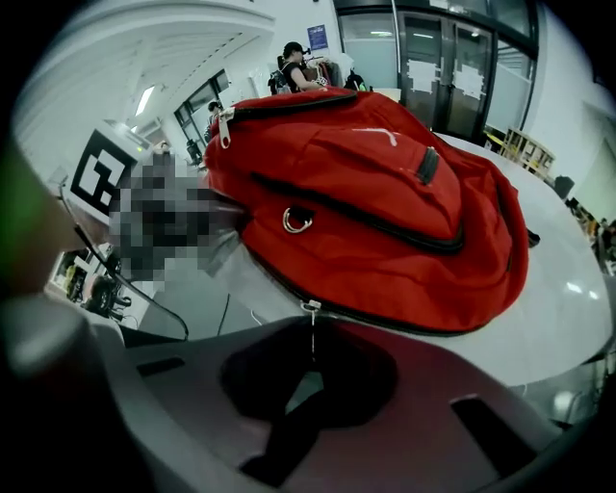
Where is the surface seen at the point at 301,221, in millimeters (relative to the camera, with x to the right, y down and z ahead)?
(-12, -25, 146)

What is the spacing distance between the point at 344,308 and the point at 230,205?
0.166 m

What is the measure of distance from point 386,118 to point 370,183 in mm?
151

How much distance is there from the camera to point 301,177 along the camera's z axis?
0.119 m

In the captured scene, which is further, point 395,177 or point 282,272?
point 282,272

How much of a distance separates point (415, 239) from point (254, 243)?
15.4cm

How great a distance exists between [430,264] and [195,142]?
6.438 metres

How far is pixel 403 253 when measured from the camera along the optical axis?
105 millimetres

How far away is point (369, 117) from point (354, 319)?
243mm

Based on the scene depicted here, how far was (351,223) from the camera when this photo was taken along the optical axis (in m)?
0.126

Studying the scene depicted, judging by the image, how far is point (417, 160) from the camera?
0.101m

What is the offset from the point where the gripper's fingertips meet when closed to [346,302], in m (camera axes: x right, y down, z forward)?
(0.033, -0.009, 0.000)

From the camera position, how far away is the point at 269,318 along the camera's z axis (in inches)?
5.04

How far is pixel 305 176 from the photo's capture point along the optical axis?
0.118 m

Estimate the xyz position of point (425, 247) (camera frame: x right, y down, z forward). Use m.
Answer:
(0.090, 0.002, 0.099)

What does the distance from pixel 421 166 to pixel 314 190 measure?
0.097 m

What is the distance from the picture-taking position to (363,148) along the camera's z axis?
104 millimetres

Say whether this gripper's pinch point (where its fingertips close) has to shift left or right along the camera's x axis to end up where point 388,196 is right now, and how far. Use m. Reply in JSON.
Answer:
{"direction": "right", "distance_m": 0.064}

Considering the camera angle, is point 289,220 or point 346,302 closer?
point 346,302

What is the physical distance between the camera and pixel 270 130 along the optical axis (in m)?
0.113

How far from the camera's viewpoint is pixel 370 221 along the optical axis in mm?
115

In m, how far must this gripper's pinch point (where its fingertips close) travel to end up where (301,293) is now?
0.021

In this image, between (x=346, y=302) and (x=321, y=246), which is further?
(x=321, y=246)

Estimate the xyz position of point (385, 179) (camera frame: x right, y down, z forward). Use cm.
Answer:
(5.6, -5.1, 10.0)
